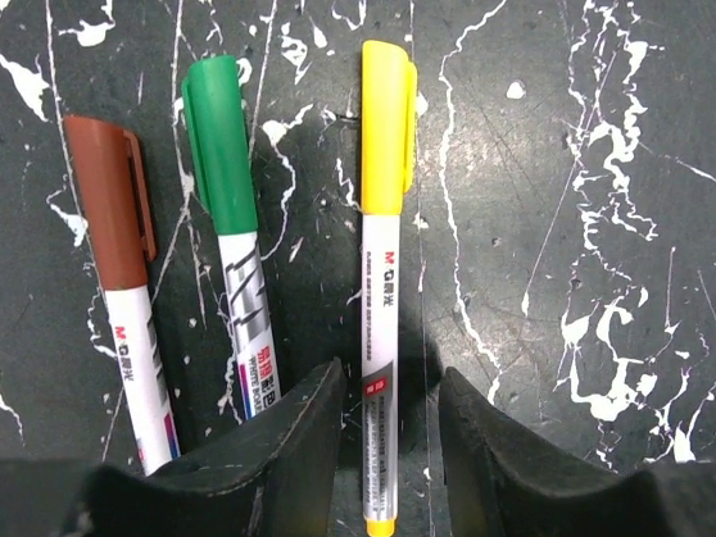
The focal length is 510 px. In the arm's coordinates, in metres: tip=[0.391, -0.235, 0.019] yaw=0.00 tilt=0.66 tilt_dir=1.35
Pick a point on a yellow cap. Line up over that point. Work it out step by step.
Yellow cap: at (390, 76)
Spot straight below the gripper: (387, 374)
Gap right in the picture ≈ -0.001 m
Gap up in the picture ≈ 0.080 m
Picture right, in the arm's axes = (cos(yaw), sin(yaw)) = (cos(0.00), sin(0.00)) = (1.000, 0.000)
Picture up, in the arm's axes = (-sin(yaw), cos(yaw)) = (0.000, 1.000)
Move = gap right * picture right + gap up * picture up = -0.001 * (1.000, 0.000) + 0.080 * (0.000, 1.000) = (-0.001, 0.080) m
Goal = tip + move = (0.391, -0.235) + (-0.001, 0.080) = (0.390, -0.155) m
Length of the move = sqrt((-0.001)^2 + 0.080^2) = 0.080 m
Lined up to begin with (within 0.02 m)? 0.080 >= 0.02, so no
